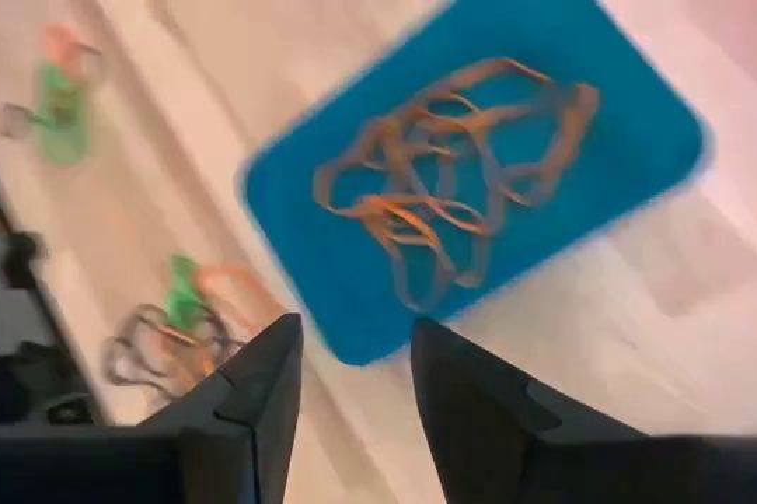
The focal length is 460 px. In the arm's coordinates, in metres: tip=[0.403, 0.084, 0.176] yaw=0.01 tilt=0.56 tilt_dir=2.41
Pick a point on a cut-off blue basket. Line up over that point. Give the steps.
Cut-off blue basket: pixel (560, 35)
Spot straight below the gripper: (459, 287)
Offset right in the picture ≈ 0.051 m
Offset up in the picture ≈ 0.130 m
Picture right, in the arm's axes = (cos(yaw), sin(yaw)) = (cos(0.01), sin(0.01)) = (1.000, 0.010)
Picture up, in the arm's axes = (-sin(yaw), cos(yaw)) = (-0.010, 1.000)
Move = offset right × picture right + offset up × picture up = 0.051 × (1.000, 0.010) + 0.130 × (-0.010, 1.000) = (0.050, 0.131) m
Target = tip + move = (0.403, 0.084) + (0.050, 0.131) = (0.453, 0.215) m
Length of the move = √(0.050² + 0.131²) = 0.140 m
Lined up to begin with (within 0.02 m)? 0.140 ≥ 0.02, so no
